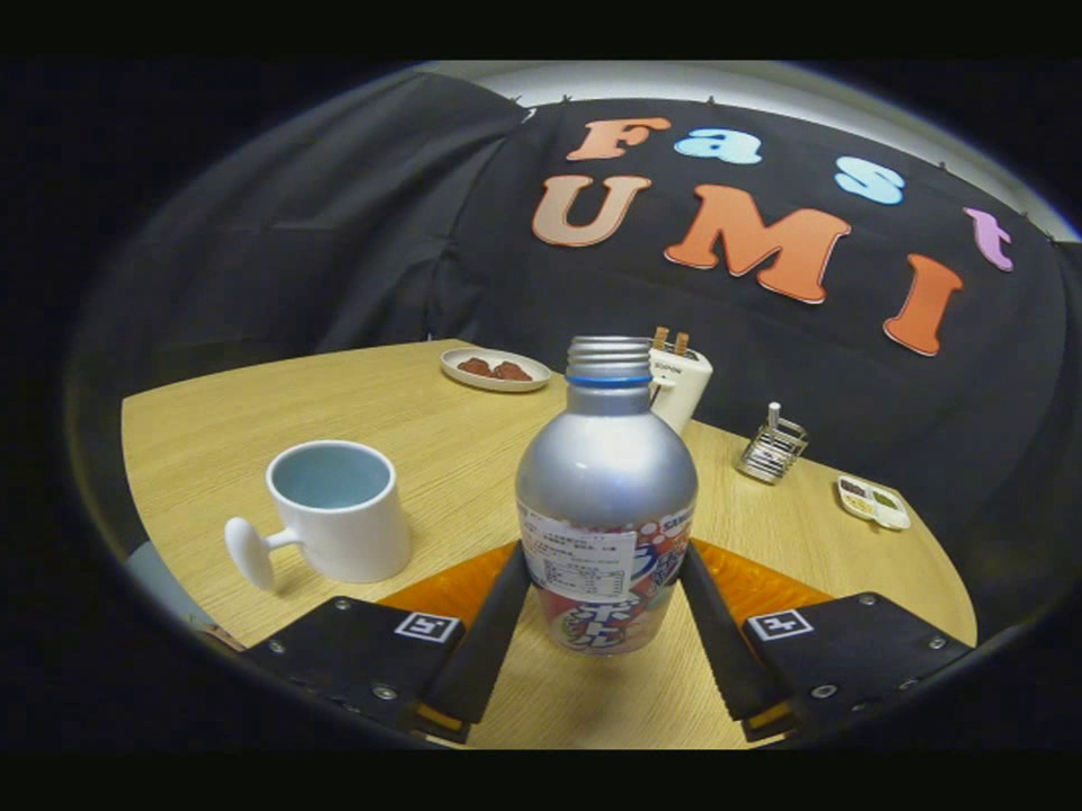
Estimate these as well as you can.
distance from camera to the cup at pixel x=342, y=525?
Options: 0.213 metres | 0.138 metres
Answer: 0.138 metres
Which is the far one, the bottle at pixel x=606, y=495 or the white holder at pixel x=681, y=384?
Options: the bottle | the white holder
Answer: the white holder
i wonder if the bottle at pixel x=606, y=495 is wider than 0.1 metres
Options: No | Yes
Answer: No
